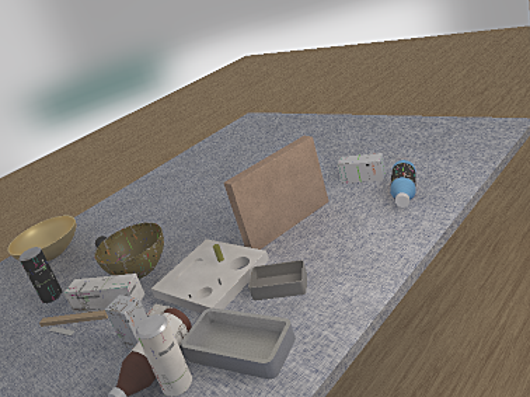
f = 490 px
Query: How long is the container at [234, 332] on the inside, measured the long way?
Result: about 0.167 metres
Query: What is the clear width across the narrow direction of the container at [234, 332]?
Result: about 0.084 metres
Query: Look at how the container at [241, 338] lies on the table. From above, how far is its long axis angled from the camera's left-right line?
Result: about 25 degrees
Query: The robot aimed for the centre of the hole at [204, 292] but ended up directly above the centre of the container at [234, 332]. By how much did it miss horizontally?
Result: about 0.163 metres
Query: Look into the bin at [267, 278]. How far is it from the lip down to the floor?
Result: about 0.030 metres
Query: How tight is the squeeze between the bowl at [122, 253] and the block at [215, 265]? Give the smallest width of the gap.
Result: about 0.053 metres
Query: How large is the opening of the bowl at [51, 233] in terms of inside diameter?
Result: about 0.191 metres
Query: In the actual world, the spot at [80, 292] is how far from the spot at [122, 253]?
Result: about 0.181 metres
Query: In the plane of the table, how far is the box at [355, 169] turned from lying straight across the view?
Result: about 20 degrees
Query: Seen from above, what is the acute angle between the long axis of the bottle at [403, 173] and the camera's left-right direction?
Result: about 75 degrees
